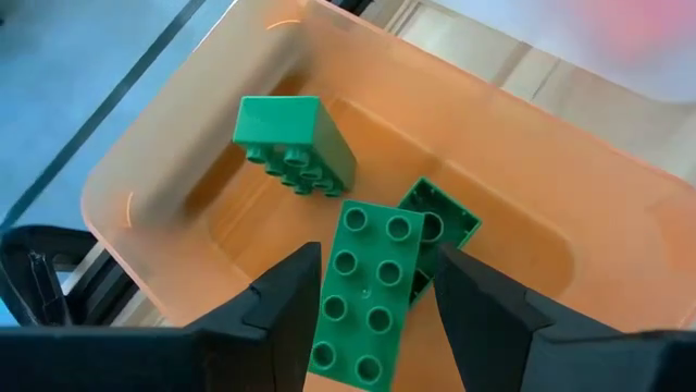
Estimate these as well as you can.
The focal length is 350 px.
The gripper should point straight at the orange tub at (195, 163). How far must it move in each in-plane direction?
Left: 9.0 cm, then up: 1.1 cm.
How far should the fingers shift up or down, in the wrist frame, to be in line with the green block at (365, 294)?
Down: 1.7 cm.
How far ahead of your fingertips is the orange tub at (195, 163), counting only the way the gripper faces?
8.0 cm.
